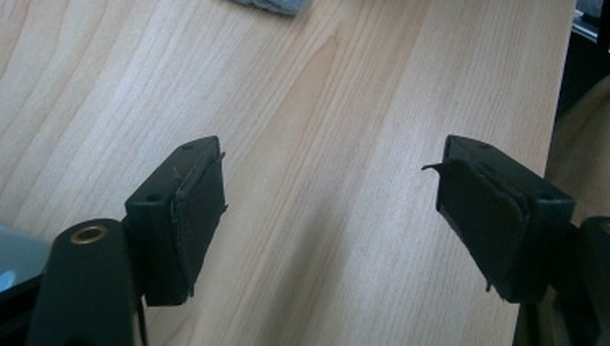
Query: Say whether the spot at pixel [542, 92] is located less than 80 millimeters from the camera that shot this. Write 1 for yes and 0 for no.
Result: 0
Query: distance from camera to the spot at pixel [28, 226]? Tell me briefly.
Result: Roughly 137 millimeters from the viewpoint.
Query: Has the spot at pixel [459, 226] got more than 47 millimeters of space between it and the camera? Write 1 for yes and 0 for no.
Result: 1
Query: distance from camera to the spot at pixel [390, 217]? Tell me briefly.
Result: 156 millimeters or so.
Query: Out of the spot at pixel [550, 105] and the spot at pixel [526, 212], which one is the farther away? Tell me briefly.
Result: It's the spot at pixel [550, 105].
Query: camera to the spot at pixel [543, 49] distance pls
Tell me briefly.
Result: Looks like 192 millimeters.
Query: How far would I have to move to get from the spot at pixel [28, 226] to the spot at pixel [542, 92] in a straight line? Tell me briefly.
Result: Roughly 245 millimeters.
